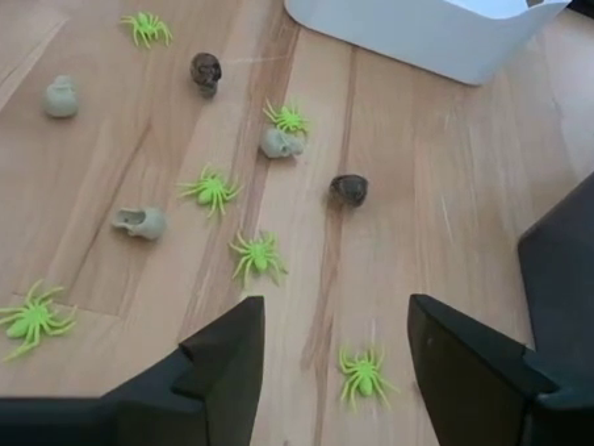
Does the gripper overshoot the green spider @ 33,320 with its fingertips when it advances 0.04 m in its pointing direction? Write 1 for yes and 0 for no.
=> 0
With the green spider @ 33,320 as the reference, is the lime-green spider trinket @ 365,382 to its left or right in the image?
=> Right.
